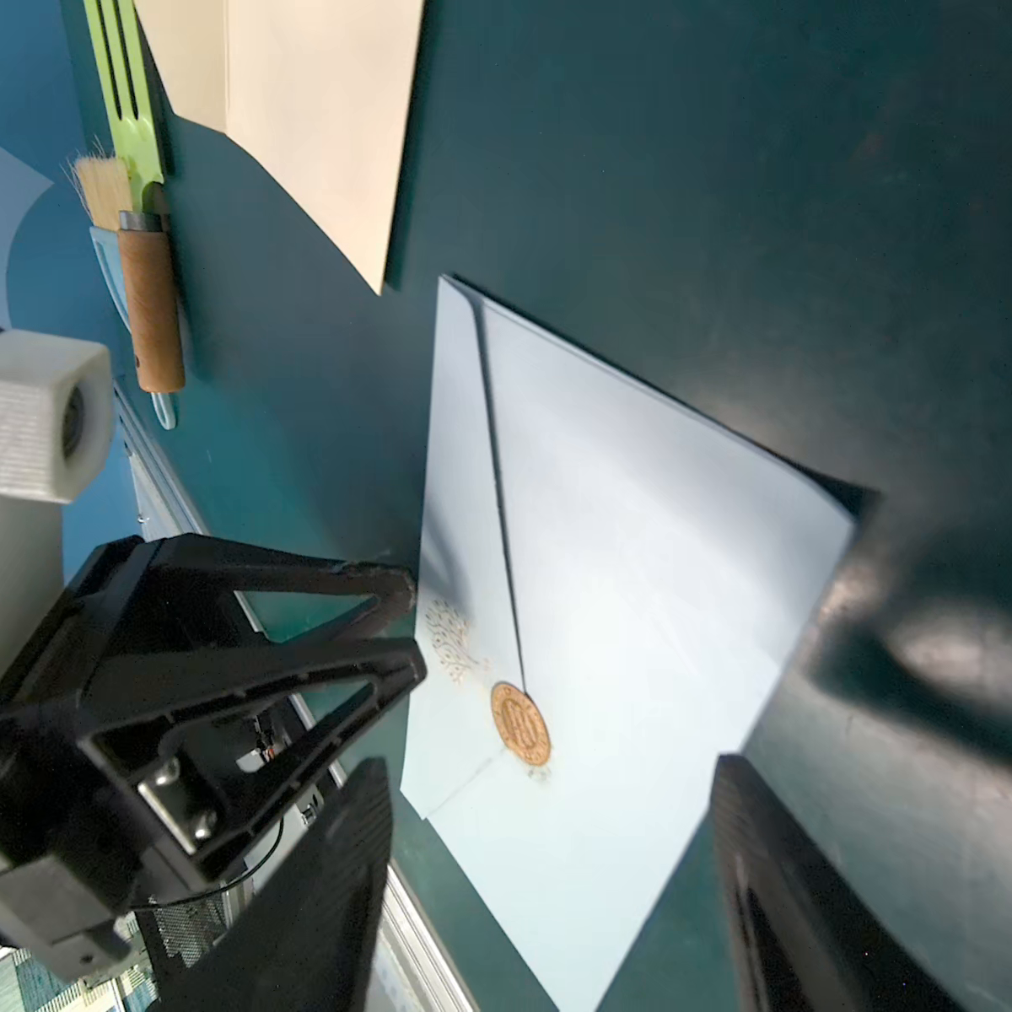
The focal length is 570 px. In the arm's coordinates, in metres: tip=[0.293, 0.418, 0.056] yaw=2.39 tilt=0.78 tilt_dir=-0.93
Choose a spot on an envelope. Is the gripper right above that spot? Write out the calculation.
Envelope: at (631, 553)
Spot straight below the gripper: (682, 671)
Gap right in the picture ≈ -0.014 m
Gap up in the picture ≈ 0.022 m
Picture right, in the arm's axes = (cos(yaw), sin(yaw)) = (cos(2.39), sin(2.39)) = (-0.731, 0.683)
Picture up, in the arm's axes = (-sin(yaw), cos(yaw)) = (-0.683, -0.731)
Move = gap right × picture right + gap up × picture up = -0.014 × (-0.731, 0.683) + 0.022 × (-0.683, -0.731) = (-0.005, -0.026) m
New position = tip + move = (0.293, 0.418) + (-0.005, -0.026) = (0.288, 0.392) m
Distance to move = √((-0.005)² + (-0.026)²) = 0.026 m
Lined up (within 0.02 m)? 0.026 ≥ 0.02, so no
